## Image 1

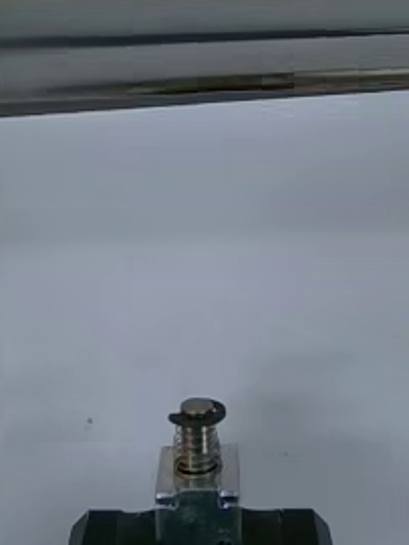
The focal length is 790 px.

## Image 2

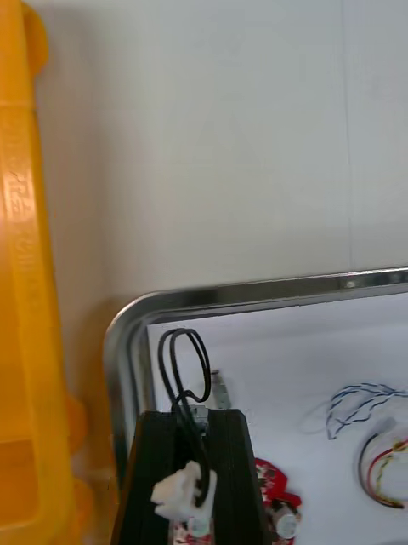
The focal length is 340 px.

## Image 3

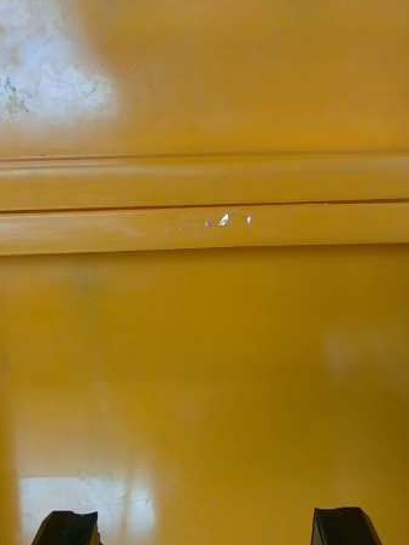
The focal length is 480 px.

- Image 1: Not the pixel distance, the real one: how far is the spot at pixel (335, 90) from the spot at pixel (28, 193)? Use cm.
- 5.0 centimeters.
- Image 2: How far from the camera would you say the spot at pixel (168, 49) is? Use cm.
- 21.8 centimeters.
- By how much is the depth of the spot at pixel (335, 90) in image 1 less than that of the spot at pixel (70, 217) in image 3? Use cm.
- 5.4 centimeters.
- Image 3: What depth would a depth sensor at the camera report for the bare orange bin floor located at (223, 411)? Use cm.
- 26.2 centimeters.
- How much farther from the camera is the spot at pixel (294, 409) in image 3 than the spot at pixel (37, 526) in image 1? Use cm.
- 13.2 centimeters.
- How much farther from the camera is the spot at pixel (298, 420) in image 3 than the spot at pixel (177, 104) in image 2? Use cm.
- 4.4 centimeters.
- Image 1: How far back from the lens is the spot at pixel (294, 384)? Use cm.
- 13.2 centimeters.
